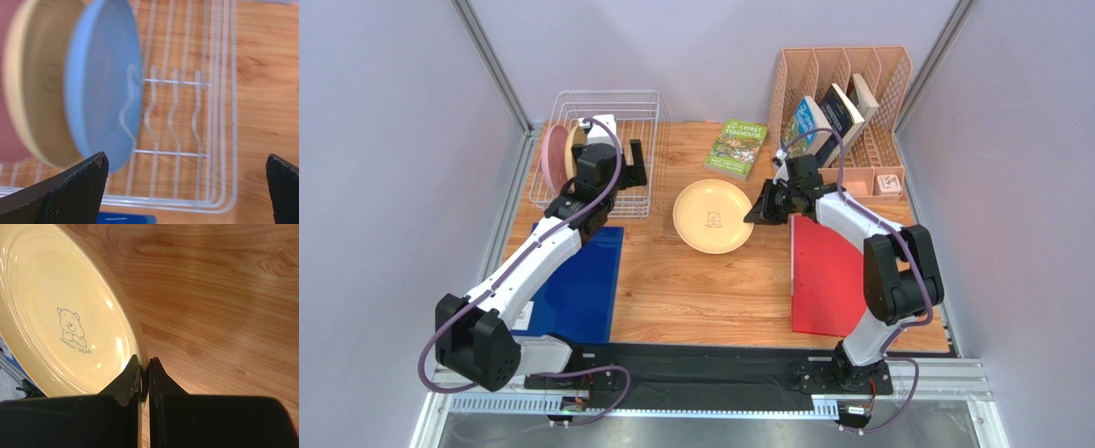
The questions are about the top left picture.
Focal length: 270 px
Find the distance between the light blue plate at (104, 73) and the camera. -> 12.1 inches
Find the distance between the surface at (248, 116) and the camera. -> 16.0 inches
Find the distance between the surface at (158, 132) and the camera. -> 16.1 inches
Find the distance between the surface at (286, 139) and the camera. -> 15.3 inches
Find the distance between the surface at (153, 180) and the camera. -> 15.0 inches
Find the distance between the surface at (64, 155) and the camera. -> 12.3 inches
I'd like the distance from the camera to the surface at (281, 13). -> 18.9 inches
